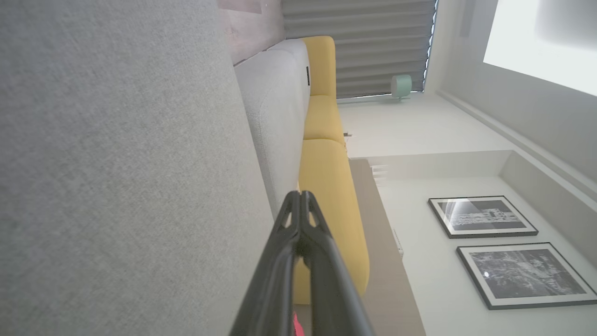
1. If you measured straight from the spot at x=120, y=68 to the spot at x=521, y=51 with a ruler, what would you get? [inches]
126.4 in
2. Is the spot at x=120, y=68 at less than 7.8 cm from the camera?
no
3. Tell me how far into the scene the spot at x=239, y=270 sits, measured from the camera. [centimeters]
Close to 30.0 cm.
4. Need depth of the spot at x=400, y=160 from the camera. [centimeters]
It's about 206.1 cm away.
